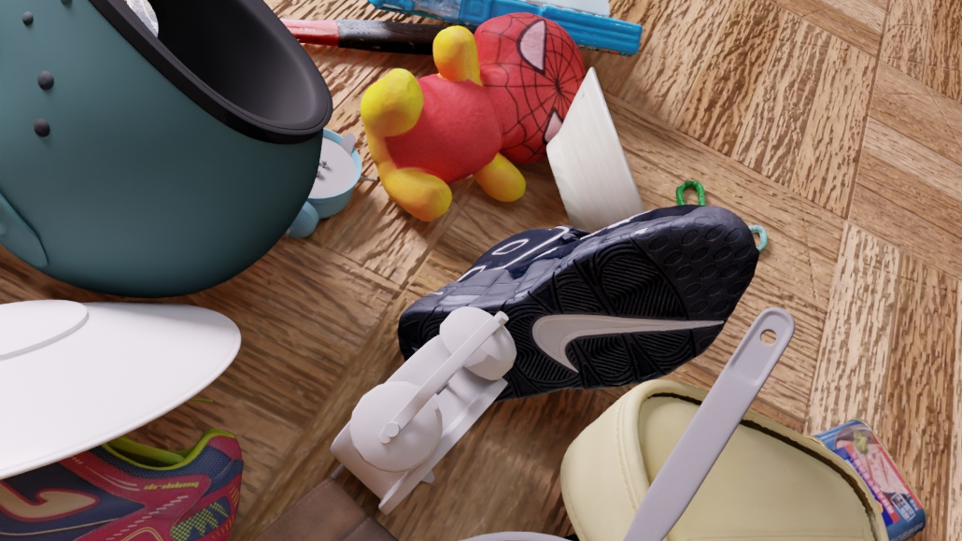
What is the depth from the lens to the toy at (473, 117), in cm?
70.6
